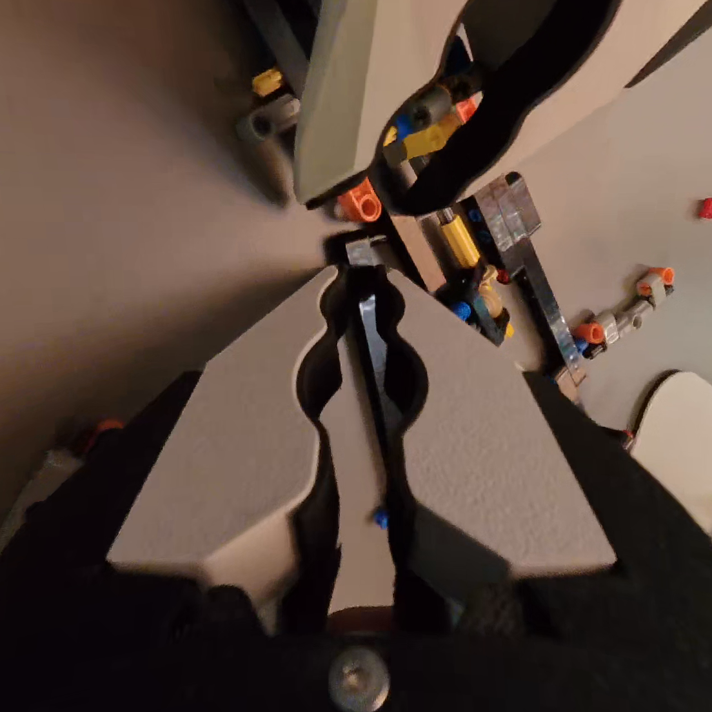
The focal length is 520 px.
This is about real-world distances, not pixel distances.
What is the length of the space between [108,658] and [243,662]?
0.016m

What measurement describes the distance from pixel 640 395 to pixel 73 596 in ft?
0.780

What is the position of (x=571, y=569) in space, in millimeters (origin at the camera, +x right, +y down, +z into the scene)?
(26, 26, 65)

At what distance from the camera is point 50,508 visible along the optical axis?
7.2 centimetres

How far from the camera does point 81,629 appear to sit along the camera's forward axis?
0.060 metres

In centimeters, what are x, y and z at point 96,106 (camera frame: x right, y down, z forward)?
(-6.0, -5.9, 11.8)

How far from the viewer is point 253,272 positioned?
14.2cm

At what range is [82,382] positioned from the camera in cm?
12.7

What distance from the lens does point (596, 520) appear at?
7.0 centimetres

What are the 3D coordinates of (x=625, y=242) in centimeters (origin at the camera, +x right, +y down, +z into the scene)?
(11.5, -4.9, 21.6)

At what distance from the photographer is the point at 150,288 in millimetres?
130

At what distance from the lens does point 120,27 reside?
11.7 centimetres

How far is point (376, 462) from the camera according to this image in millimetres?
173

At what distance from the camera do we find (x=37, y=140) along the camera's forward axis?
0.114 m
